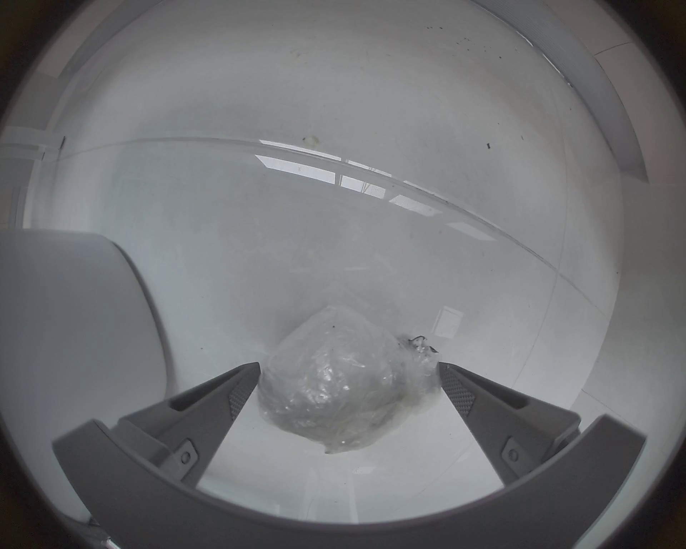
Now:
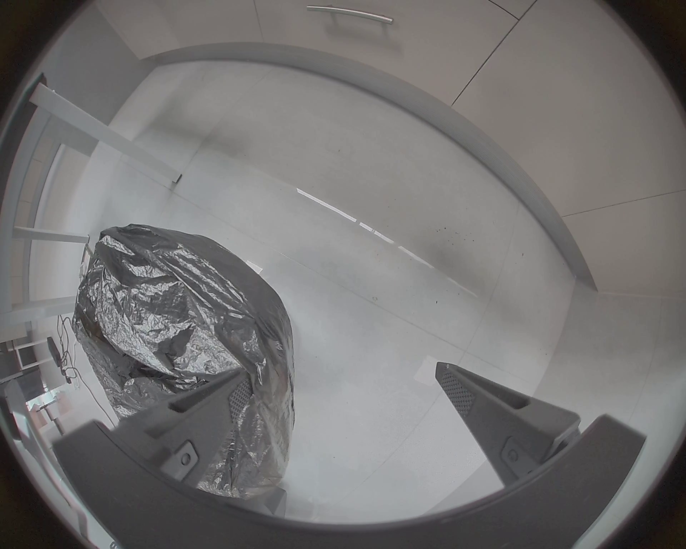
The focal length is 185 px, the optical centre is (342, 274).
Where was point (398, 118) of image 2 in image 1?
out of view
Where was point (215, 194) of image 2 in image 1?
out of view
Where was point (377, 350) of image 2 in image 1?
[356, 301]
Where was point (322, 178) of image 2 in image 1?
out of view
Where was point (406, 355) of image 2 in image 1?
[452, 301]
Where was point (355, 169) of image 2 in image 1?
out of view
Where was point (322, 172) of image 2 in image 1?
out of view
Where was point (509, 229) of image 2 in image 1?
out of view
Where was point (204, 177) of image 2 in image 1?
out of view
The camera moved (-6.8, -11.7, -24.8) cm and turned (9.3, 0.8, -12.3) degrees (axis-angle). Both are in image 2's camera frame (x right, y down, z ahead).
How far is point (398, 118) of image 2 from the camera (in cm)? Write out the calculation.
Match in image 1: out of view, so can't triangulate
Estimated depth ~ 34.8 cm
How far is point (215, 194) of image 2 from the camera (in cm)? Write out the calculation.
Match in image 1: out of view, so can't triangulate
Estimated depth ~ 32.3 cm
